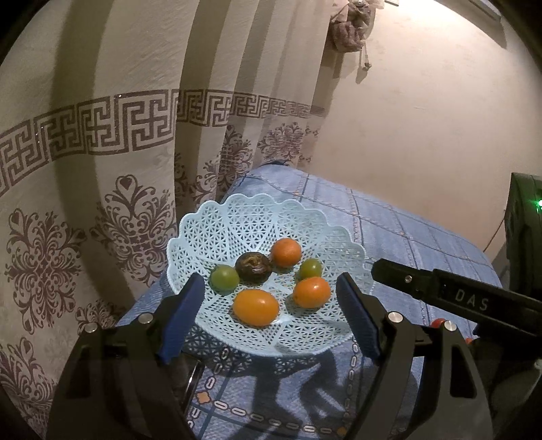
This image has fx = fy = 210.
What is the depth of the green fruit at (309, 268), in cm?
25.6
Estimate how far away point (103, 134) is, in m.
0.117
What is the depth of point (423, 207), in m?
1.016
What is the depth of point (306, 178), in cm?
52.7
